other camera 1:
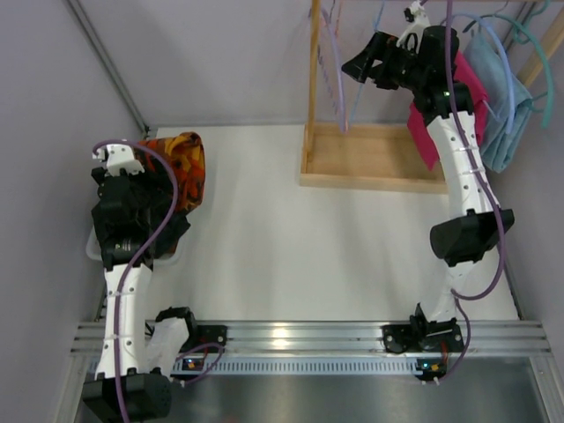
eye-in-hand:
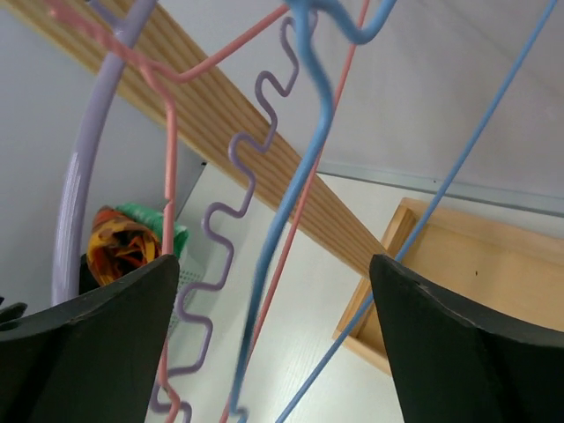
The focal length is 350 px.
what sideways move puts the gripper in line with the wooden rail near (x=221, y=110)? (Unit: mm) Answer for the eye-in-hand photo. 32 left
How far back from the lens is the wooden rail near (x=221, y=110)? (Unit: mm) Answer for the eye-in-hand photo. 208
